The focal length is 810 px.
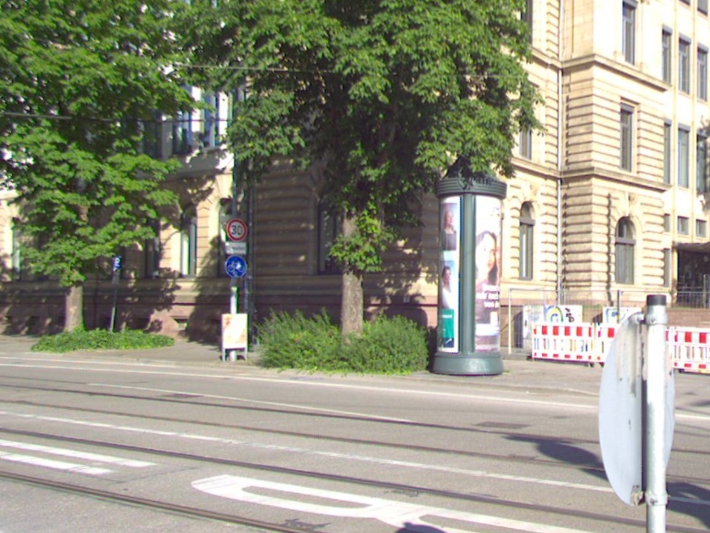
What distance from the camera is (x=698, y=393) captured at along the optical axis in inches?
575

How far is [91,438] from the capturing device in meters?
9.83

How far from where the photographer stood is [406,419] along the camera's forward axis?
36.3 feet

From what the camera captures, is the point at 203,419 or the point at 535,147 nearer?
the point at 203,419

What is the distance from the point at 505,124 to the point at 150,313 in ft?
61.8

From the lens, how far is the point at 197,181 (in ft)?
110

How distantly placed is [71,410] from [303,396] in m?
3.60

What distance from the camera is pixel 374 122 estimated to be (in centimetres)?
1880

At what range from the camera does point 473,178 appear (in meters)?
18.1

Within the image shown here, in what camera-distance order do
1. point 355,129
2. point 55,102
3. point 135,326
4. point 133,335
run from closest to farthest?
point 355,129
point 55,102
point 133,335
point 135,326

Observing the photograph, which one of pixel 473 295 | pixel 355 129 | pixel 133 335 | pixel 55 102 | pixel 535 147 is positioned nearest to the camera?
pixel 473 295

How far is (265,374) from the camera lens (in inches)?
811

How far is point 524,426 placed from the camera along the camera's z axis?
33.4 ft

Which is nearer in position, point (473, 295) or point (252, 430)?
point (252, 430)

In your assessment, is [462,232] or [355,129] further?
[355,129]

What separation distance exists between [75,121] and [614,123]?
20.0 m

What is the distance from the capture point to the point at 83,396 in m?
14.8

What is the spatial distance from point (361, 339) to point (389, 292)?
24.2 ft

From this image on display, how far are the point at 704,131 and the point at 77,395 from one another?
1319 inches

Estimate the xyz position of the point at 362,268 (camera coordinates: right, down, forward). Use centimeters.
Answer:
(23, 6, 1988)

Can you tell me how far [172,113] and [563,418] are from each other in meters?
22.8

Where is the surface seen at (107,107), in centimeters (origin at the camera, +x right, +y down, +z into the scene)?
(-794, -506, 2895)

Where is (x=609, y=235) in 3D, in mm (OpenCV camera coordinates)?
(10390, -1282, 31974)
